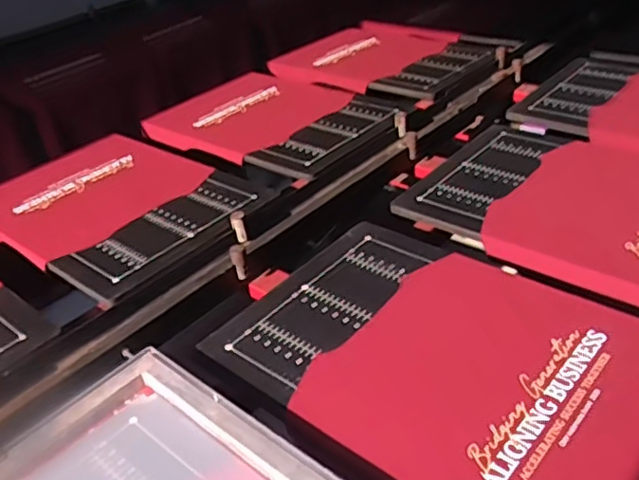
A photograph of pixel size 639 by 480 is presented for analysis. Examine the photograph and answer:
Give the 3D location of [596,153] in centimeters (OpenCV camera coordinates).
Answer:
(50.9, -15.9, 115.3)

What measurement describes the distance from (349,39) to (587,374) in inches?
53.33

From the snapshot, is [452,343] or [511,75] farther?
[511,75]

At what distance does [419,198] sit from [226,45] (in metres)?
1.249

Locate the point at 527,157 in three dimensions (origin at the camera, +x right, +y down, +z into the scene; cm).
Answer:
(39.5, -15.6, 119.2)

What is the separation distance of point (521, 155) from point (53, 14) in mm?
1804

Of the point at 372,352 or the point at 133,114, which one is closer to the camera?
the point at 372,352

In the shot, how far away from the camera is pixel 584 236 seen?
102.6cm

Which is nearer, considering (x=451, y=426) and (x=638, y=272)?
(x=451, y=426)

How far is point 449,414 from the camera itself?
0.740m

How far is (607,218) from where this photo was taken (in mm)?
1014

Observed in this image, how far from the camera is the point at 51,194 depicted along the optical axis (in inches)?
50.31

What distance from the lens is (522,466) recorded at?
67.0cm

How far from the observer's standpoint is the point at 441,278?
0.926 meters

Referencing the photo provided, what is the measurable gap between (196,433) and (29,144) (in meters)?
1.317

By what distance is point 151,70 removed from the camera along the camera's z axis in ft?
6.346

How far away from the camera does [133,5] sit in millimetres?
2417

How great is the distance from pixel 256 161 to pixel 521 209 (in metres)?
0.545

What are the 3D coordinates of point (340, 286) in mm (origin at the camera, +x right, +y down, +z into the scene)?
(33, 72, 966)

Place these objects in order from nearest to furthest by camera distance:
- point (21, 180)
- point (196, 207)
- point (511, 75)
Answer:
point (196, 207), point (21, 180), point (511, 75)

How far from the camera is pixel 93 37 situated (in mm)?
1913

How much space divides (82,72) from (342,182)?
45.53 inches

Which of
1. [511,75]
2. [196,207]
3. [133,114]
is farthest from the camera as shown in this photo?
[133,114]
